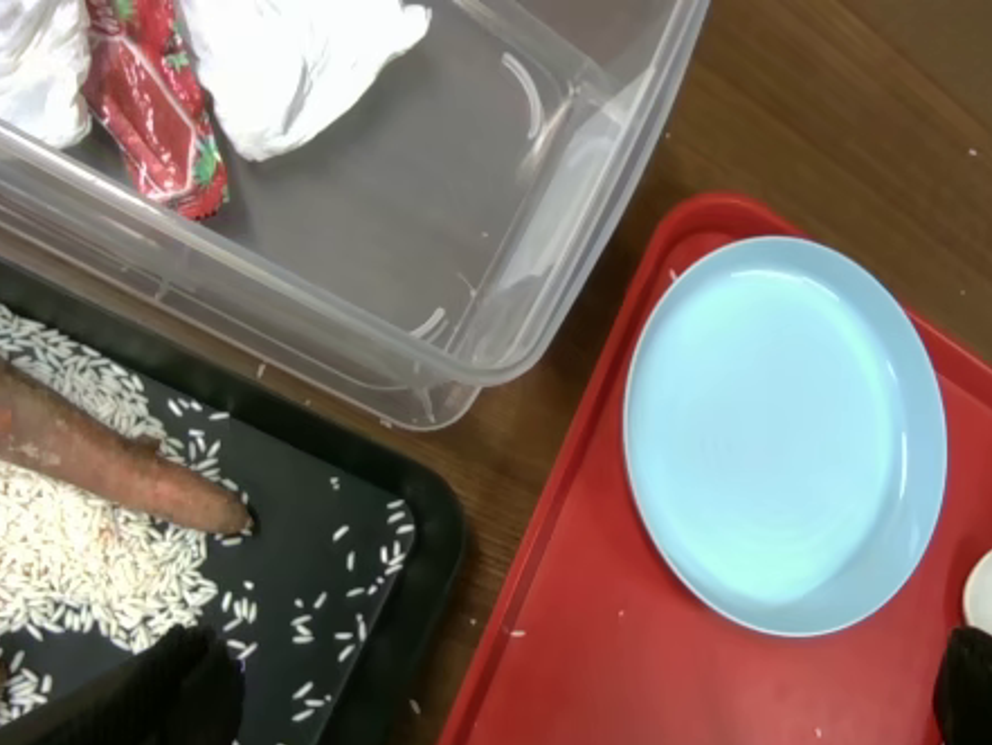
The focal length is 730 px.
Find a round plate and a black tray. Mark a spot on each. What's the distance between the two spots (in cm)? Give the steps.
Round plate: at (783, 440), depth ≈ 35.3 cm
Black tray: at (415, 570), depth ≈ 27.8 cm
Offset across the image ≈ 16.7 cm
Depth offset = 35.3 - 27.8 = 7.5 cm
Distance = √(offset across the image² + depth offset²) = √(16.7² + 7.5²) = 18.3 cm
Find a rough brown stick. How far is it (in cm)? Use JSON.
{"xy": [48, 428], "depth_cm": 21.8}
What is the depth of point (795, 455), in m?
0.35
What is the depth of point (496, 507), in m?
0.30
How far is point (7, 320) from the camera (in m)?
0.24
